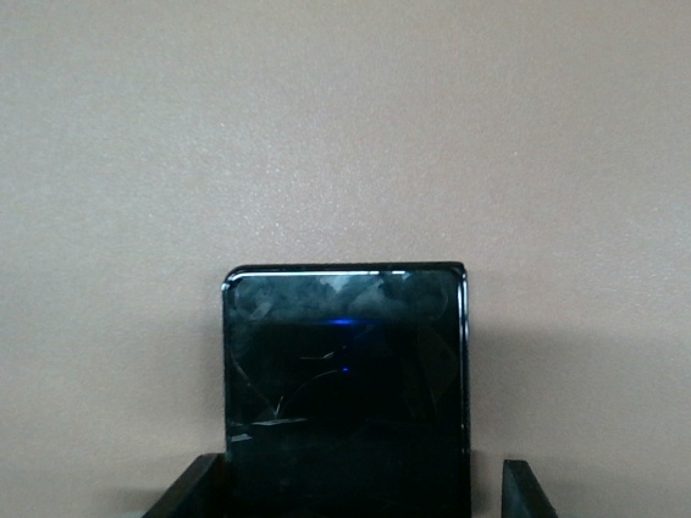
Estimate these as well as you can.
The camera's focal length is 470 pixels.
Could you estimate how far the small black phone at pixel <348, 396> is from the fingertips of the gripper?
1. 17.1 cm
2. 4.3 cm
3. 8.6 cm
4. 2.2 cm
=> 2
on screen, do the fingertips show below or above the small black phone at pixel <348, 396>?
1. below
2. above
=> 1
